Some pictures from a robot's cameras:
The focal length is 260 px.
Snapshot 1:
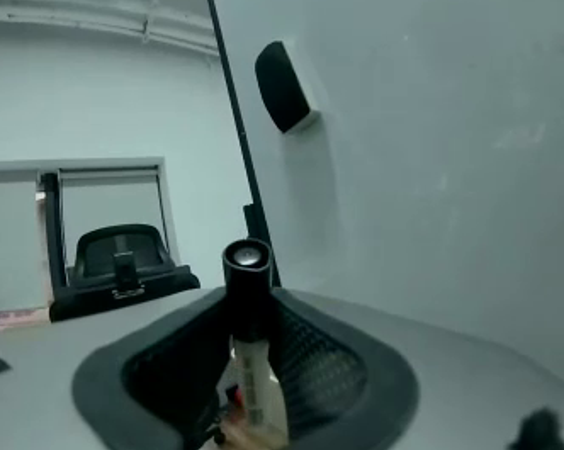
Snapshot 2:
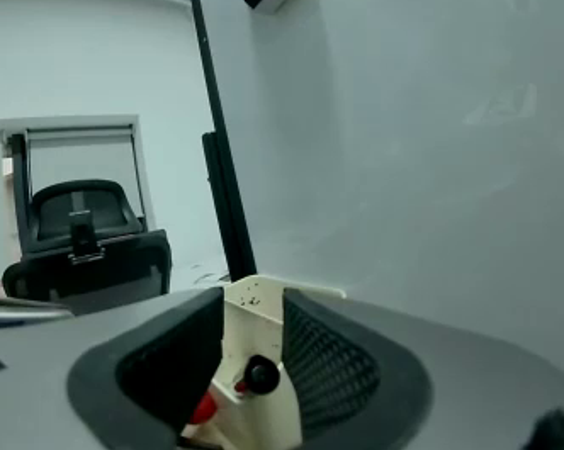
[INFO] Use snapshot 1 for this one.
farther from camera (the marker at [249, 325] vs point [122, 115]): point [122, 115]
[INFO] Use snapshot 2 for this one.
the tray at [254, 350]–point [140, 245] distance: 0.68 m
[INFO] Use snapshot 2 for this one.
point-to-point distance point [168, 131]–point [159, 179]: 0.37 m
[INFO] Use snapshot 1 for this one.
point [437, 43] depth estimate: 0.16 m
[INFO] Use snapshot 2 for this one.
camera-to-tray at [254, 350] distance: 0.21 m
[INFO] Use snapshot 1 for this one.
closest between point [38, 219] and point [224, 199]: point [38, 219]
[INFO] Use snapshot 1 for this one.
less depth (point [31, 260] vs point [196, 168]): point [31, 260]
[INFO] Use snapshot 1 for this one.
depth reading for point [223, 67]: 0.41 m
